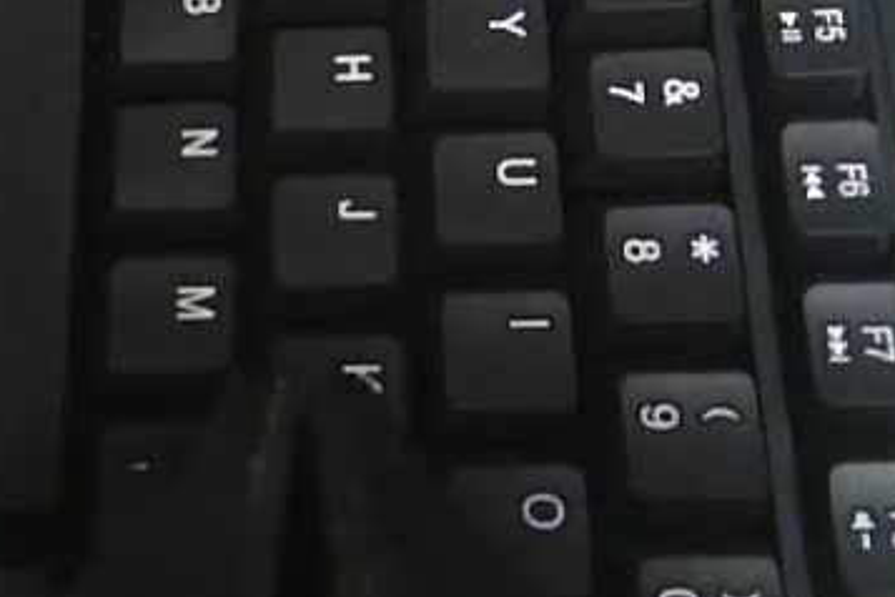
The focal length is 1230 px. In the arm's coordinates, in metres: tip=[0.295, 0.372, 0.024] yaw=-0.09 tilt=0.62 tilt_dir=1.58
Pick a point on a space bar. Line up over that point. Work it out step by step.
Space bar: pixel (11, 159)
Going straight down, the gripper lands at: (303, 528)
Error right in the picture: about -0.036 m
Error up in the picture: about 0.042 m
Picture right, in the arm's axes = (cos(yaw), sin(yaw)) = (cos(-0.09), sin(-0.09)) = (0.996, -0.090)
Picture up, in the arm's axes = (-sin(yaw), cos(yaw)) = (0.090, 0.996)
Move = error right * picture right + error up * picture up = -0.036 * (0.996, -0.090) + 0.042 * (0.090, 0.996) = (-0.032, 0.045) m
Target = tip + move = (0.295, 0.372) + (-0.032, 0.045) = (0.263, 0.417) m
Length of the move = sqrt((-0.032)^2 + 0.045^2) = 0.055 m
Lined up before moving (within 0.02 m)? 0.055 >= 0.02, so no
